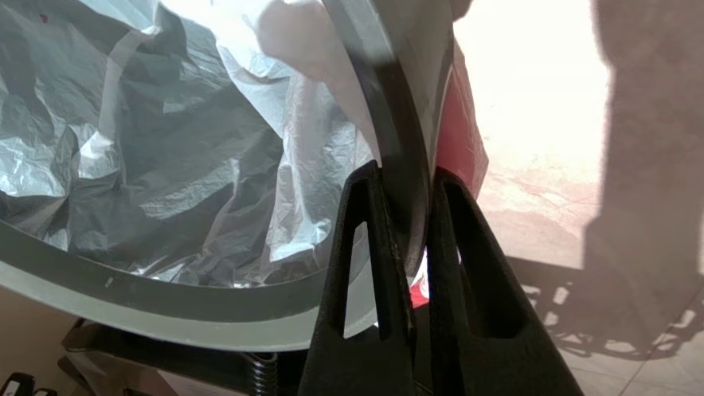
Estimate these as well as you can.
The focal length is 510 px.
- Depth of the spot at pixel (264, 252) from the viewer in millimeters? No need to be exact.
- Its depth is about 195 millimeters.
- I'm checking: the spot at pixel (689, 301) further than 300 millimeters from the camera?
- yes
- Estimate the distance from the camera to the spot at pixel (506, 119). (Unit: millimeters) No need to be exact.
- Estimated at 449 millimeters.
